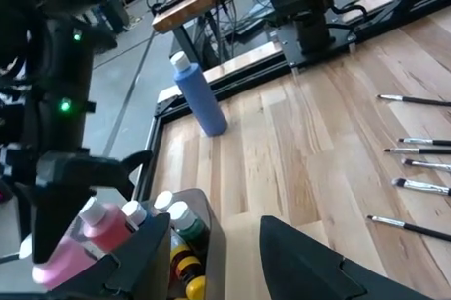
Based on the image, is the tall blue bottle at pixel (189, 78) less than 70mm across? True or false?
True.
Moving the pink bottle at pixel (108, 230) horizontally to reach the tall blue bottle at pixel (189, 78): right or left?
Right.
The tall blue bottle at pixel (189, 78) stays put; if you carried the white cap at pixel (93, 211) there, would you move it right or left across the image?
Right.
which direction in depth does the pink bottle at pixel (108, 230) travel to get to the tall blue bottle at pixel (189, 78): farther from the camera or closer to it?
Farther.
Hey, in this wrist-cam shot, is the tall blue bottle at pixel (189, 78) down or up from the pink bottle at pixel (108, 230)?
Up.
